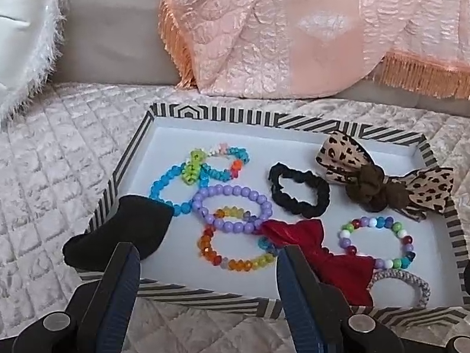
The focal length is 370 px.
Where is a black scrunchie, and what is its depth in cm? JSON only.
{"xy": [301, 209], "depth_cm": 33.4}
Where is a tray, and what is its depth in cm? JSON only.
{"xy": [179, 136], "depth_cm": 42.9}
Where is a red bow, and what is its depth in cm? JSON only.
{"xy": [347, 273], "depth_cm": 27.0}
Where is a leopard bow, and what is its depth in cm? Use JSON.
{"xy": [416, 193], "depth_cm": 32.7}
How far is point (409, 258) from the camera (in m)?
0.288
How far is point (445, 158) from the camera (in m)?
0.398
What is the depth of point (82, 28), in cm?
53.3
